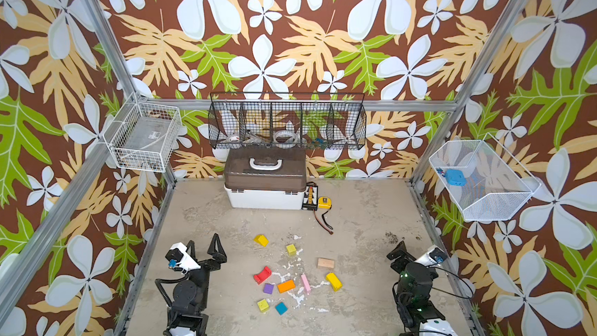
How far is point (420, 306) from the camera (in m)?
0.648
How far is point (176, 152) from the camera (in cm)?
114.7
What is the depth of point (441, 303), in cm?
86.9
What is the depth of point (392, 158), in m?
1.170
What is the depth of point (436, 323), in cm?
59.0
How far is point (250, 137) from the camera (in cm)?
97.8
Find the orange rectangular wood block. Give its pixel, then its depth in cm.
(284, 287), 89.6 cm
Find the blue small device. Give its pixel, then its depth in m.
(457, 177), 0.877 m
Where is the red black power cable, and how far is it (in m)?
(328, 226), 1.056 m
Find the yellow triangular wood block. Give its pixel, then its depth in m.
(260, 238), 1.004 m
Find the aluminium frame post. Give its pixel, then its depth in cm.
(468, 94), 90.5 cm
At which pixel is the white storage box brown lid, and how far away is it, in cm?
(256, 177), 95.5 cm
